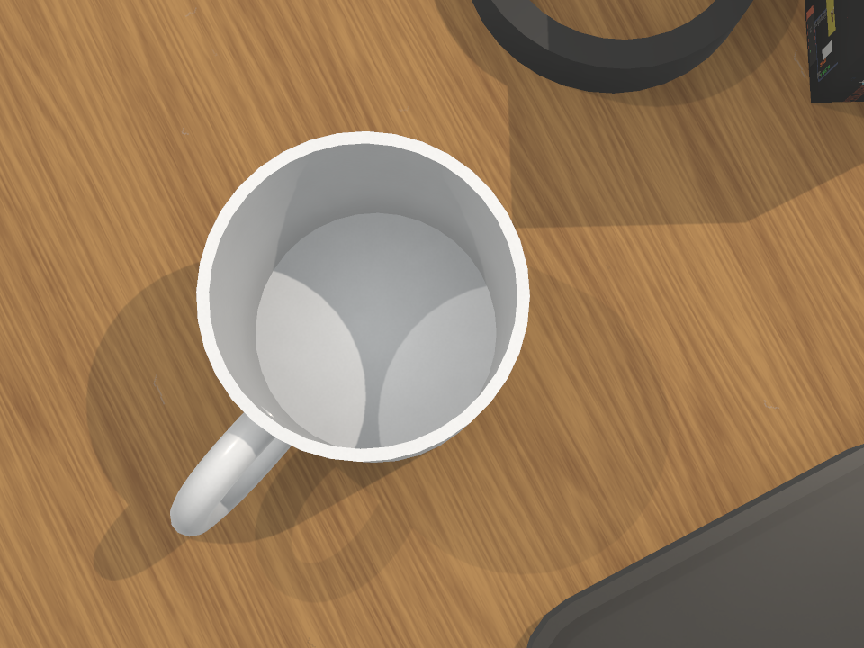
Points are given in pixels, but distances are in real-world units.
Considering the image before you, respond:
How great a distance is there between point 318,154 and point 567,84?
116 mm

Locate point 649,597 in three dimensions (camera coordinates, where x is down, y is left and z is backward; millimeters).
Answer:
(82, -65, -366)

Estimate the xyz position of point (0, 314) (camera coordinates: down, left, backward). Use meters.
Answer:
(-0.003, 0.133, -0.377)

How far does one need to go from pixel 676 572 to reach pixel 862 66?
157 millimetres

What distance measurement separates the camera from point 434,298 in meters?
0.375

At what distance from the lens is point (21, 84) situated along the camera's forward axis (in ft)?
1.266

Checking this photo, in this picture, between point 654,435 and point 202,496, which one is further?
point 654,435

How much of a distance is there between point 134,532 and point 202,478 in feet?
0.274

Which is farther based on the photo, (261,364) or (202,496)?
(261,364)

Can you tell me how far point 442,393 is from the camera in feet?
1.219

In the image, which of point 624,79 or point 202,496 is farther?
point 624,79

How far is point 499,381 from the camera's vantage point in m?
0.290

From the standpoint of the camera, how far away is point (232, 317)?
328 millimetres

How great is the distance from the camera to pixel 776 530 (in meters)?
0.369

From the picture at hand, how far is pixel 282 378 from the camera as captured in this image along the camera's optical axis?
37.2cm

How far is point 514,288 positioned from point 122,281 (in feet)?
0.461

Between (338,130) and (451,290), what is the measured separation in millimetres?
62

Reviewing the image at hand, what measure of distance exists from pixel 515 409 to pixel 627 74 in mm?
107

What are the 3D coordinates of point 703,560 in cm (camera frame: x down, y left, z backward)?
(7.1, -8.1, -36.8)

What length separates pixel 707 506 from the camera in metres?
0.372

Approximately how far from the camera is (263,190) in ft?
0.989
